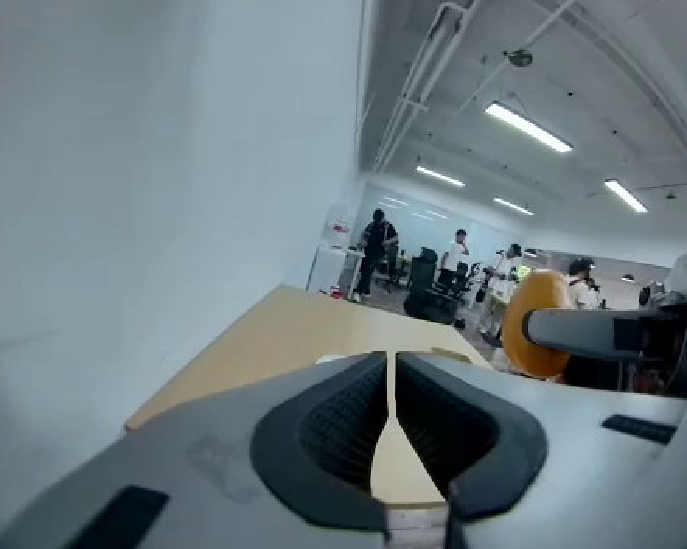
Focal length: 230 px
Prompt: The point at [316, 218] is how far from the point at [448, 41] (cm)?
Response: It comes to 178.1 cm.

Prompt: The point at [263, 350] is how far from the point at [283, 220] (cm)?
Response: It comes to 52.7 cm.

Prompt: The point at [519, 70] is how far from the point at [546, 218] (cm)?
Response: It comes to 347.5 cm.

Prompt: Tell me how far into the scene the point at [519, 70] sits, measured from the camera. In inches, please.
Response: Roughly 61.2 in from the viewpoint.

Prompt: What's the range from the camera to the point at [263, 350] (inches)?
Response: 25.5 in from the camera.

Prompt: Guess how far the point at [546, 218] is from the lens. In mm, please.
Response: The camera is 3788 mm from the point at [546, 218].

